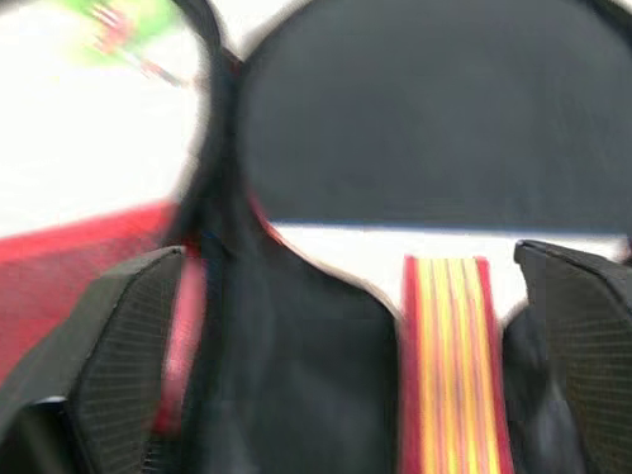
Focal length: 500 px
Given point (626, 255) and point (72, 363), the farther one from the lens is point (626, 255).
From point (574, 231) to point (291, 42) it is 136 mm.
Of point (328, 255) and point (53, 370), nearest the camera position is point (53, 370).
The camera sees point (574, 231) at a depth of 167 mm.
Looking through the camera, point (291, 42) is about 217 mm away.
